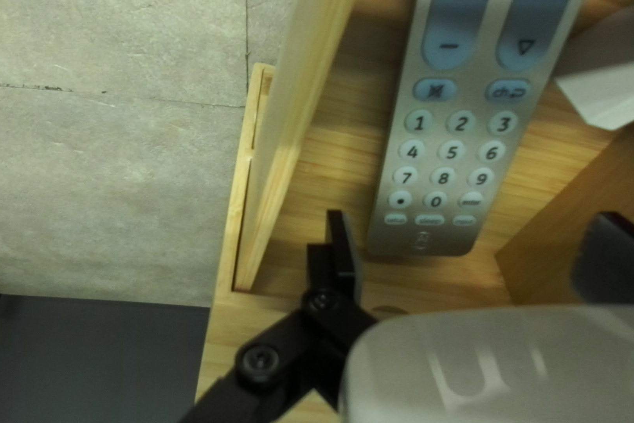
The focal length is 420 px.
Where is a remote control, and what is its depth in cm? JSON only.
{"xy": [458, 109], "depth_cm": 14.3}
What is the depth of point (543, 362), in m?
0.070
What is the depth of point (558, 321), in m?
0.079
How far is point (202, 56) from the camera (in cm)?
25.4
